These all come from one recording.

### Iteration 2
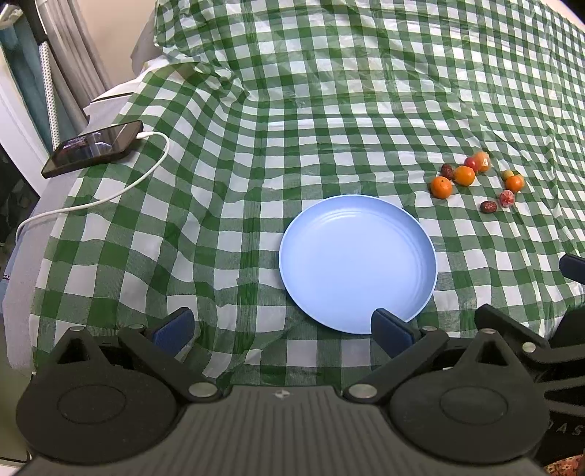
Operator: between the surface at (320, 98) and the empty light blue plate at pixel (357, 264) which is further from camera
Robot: The surface at (320, 98)
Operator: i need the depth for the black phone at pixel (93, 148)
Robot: Approximately 11.0 in
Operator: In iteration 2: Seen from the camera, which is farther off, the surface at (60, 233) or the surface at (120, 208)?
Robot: The surface at (120, 208)

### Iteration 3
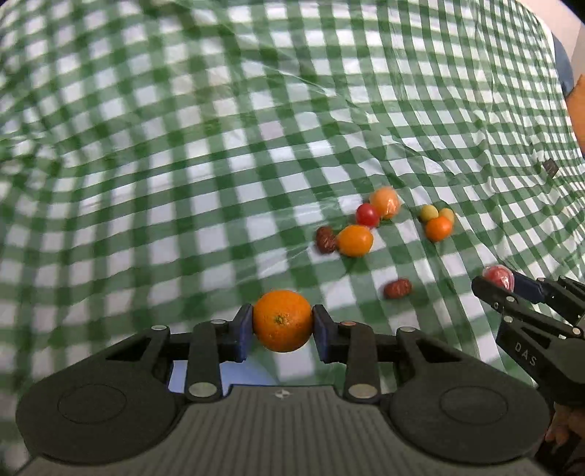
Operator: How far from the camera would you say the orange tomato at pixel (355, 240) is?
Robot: Approximately 11.5 in
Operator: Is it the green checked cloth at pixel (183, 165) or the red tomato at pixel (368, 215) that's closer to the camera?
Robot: The red tomato
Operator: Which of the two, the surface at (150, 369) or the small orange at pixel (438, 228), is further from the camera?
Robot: The small orange at pixel (438, 228)

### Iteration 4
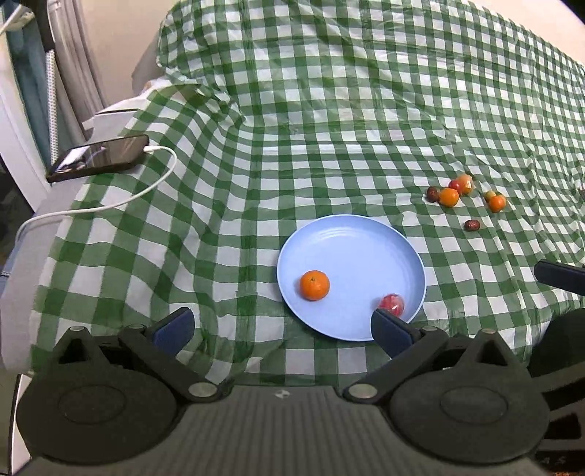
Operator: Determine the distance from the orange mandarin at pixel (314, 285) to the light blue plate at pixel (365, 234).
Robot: Approximately 5.2 in
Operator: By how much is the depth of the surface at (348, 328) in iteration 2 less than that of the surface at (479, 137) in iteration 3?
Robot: 5.3 in
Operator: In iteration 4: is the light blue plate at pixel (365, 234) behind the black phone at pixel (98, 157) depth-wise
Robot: Yes
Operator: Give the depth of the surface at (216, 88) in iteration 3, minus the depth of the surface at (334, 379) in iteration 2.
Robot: 4.5 in
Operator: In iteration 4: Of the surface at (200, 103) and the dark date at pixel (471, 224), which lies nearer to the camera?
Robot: The dark date at pixel (471, 224)
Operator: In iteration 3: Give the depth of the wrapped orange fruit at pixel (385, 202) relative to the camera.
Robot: Approximately 12.5 in
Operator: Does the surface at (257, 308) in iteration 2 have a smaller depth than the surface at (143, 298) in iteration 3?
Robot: No
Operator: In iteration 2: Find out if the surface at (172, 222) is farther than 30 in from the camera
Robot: No
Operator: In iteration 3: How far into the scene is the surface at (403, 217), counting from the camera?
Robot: Approximately 13.2 in
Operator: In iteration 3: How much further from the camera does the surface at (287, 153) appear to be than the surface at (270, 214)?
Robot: Approximately 2.2 in
